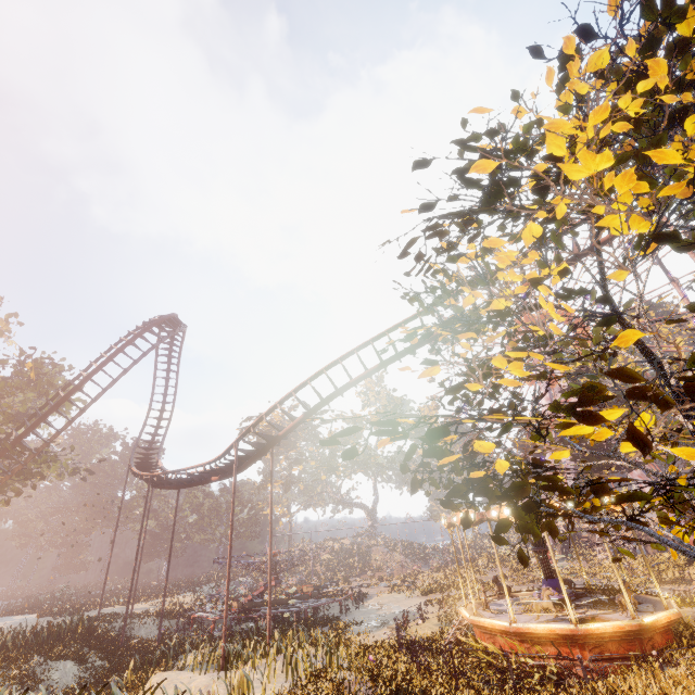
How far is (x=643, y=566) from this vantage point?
2936cm

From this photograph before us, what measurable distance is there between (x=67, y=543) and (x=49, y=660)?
81895mm

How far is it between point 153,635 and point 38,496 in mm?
66790

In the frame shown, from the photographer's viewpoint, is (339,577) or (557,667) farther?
(339,577)

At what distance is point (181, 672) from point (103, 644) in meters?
9.21

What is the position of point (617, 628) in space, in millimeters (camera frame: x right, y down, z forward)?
(8512, 8854, 10961)

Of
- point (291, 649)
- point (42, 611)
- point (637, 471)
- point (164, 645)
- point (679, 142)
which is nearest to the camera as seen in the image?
point (679, 142)

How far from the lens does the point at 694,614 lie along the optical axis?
13.2 meters

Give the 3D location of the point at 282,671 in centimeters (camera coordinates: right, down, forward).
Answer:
(-240, 1205, 1292)

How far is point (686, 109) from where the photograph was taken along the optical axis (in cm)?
306

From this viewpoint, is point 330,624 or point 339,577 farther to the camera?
point 339,577

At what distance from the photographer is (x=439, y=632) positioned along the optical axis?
16656 mm

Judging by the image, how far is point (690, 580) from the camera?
24719 mm

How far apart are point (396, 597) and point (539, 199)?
3314 centimetres

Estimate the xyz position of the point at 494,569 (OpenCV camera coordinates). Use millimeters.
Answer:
(16527, 24943, 39031)

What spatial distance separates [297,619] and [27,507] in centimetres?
8687

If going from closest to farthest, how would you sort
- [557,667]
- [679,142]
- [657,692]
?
[679,142]
[657,692]
[557,667]

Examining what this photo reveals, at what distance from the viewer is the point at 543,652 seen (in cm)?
1127

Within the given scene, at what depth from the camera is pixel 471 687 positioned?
1156cm

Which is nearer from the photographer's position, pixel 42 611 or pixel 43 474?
pixel 43 474

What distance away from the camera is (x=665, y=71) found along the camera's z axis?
112 inches

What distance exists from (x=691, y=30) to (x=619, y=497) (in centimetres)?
363

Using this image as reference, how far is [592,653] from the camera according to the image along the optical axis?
36.3 feet
